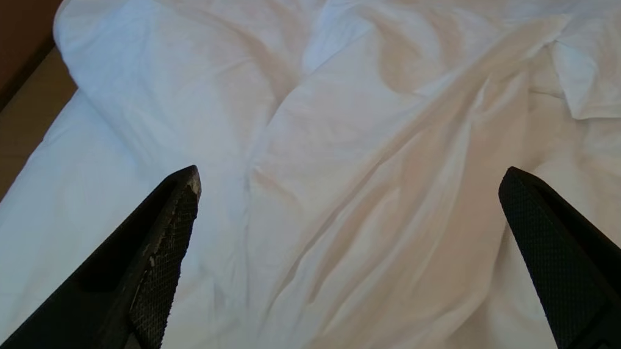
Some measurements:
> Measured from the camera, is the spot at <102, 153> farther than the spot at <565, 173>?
yes
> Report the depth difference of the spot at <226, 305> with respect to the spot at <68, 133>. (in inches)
Looks like -6.6 inches.
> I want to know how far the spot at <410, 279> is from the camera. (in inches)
It's roughly 10.0 inches from the lens.
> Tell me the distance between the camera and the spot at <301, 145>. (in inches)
The camera is 13.4 inches from the spot at <301, 145>.
